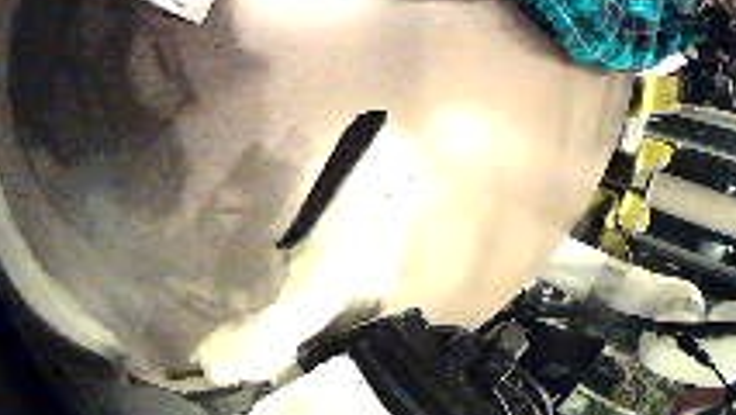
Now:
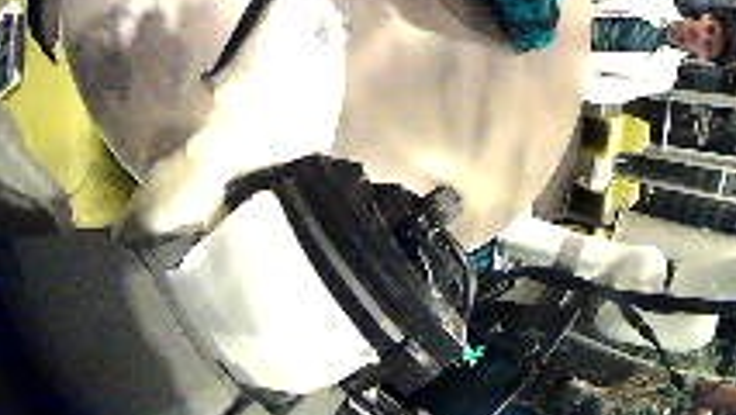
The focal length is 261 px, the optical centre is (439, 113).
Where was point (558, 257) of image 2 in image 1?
[594, 286]
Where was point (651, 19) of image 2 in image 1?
out of view
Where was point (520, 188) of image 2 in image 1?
[558, 231]
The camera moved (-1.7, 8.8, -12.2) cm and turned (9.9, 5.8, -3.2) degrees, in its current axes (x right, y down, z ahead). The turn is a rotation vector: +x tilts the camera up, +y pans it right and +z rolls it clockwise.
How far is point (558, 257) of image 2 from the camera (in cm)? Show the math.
Match in image 1: (594, 286)
Lens distortion: too large to triangulate
Depth by eye ≈ 41.7 cm
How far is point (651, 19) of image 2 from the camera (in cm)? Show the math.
Match in image 1: out of view, so can't triangulate
Depth by eye ≈ 80.2 cm
